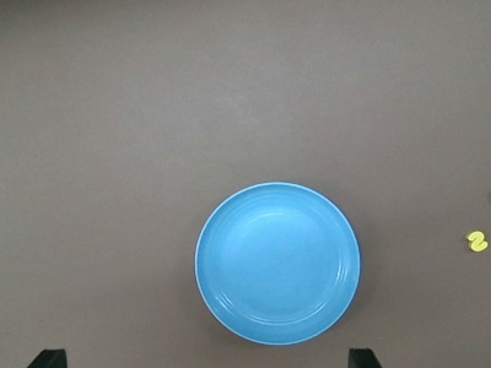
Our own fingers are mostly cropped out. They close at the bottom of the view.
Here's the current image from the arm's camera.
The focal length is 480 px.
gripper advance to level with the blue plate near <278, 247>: 421 mm
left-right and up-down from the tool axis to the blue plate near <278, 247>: 57 mm to the right / 58 mm down
